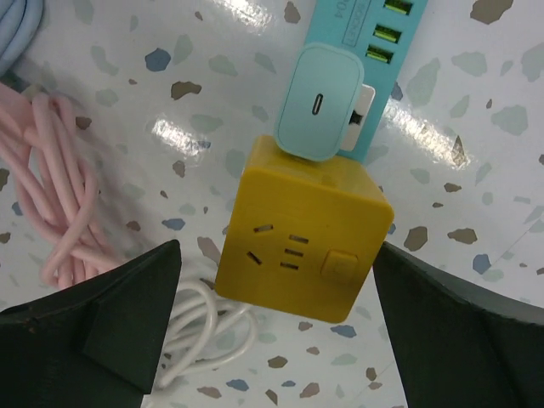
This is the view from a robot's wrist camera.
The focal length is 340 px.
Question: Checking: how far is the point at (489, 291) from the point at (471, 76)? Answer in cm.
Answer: About 14.9 cm.

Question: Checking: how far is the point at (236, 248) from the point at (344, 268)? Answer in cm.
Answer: About 4.3 cm.

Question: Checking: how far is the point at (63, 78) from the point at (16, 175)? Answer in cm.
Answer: About 6.7 cm.

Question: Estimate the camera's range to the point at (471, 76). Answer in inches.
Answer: About 7.4 in.

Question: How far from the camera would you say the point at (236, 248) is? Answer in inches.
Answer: About 5.1 in.

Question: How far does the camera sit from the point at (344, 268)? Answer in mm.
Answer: About 131 mm.

